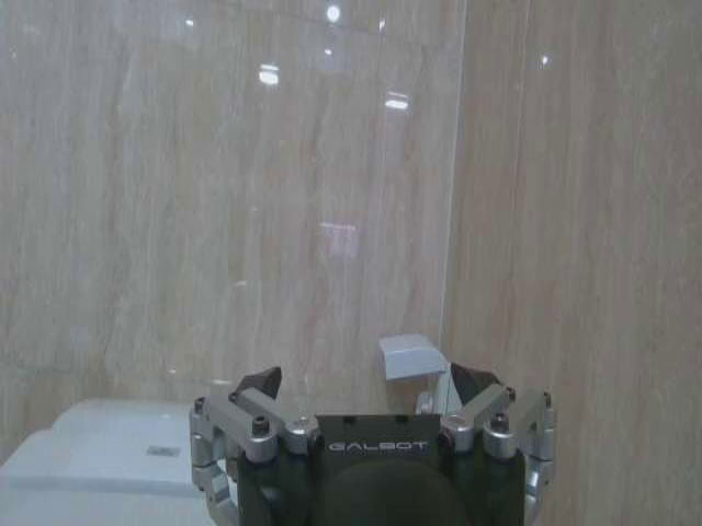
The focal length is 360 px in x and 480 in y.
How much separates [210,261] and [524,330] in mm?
588

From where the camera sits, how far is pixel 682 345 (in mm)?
303

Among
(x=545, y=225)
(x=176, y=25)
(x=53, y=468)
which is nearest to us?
(x=53, y=468)

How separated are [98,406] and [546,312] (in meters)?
0.725

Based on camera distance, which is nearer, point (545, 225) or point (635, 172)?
point (635, 172)

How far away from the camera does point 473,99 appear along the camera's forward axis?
0.784 metres

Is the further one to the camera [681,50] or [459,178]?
[459,178]

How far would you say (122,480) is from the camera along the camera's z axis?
404 millimetres

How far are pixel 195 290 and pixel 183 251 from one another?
0.065m

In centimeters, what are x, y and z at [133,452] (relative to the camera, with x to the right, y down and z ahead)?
(-28.3, 17.8, 44.7)

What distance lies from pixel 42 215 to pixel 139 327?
0.814 feet

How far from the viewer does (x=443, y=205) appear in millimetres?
767

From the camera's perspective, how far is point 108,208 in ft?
2.293

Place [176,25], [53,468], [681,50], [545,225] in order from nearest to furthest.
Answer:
1. [681,50]
2. [53,468]
3. [545,225]
4. [176,25]

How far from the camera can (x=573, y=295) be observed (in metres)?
0.441

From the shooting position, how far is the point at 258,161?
73.5 cm

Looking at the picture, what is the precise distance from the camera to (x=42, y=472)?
1.325ft

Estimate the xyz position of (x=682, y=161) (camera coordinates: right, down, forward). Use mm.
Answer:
(298, -72, 317)

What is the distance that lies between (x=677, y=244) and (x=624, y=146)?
108 millimetres

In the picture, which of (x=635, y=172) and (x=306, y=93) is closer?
(x=635, y=172)

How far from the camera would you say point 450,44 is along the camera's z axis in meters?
0.790

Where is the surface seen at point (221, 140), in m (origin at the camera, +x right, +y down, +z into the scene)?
(-0.277, -0.197, 0.729)

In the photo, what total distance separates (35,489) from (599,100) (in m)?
0.739
